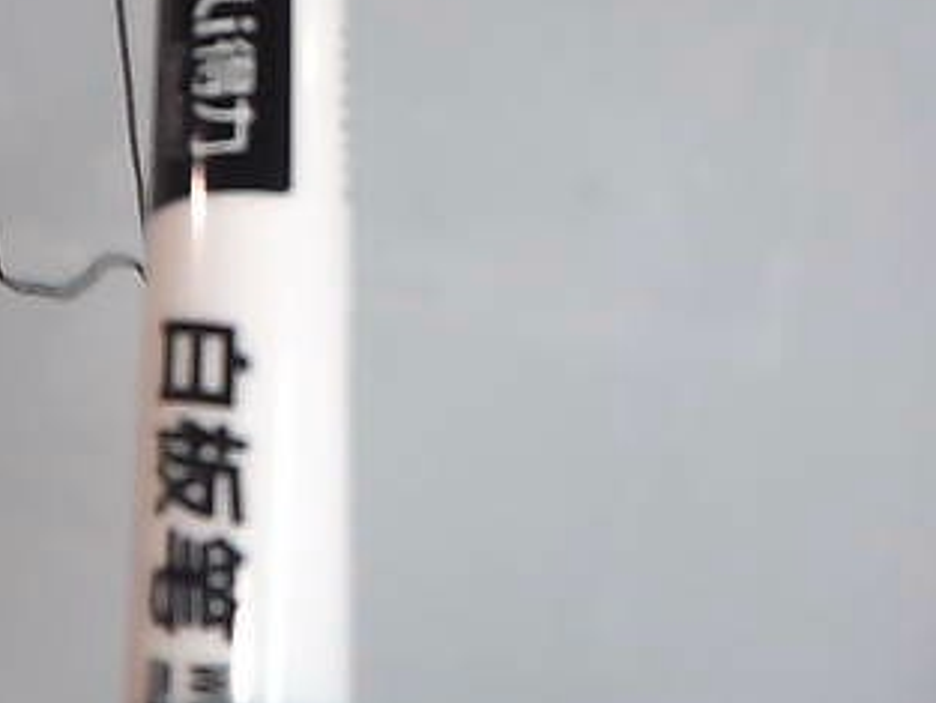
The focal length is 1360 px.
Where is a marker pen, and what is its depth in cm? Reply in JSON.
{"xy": [240, 366], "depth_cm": 9.0}
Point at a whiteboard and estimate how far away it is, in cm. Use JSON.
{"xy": [707, 213], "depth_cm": 39.7}
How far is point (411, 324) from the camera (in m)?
0.44
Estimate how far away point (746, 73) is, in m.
0.38
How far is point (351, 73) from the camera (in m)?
0.40
